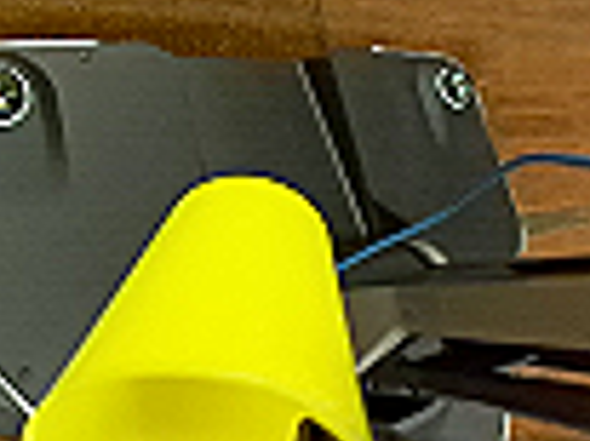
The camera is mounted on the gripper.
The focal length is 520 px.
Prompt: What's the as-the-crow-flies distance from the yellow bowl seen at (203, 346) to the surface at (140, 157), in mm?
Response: 397

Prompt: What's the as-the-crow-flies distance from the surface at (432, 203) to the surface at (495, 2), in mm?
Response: 668

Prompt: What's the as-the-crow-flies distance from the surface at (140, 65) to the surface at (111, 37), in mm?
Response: 282

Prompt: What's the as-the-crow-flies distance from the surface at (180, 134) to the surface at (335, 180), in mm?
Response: 202

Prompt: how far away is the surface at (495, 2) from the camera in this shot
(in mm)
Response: 1093

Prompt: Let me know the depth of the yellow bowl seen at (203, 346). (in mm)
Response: 102

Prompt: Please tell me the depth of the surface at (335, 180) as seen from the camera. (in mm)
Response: 616

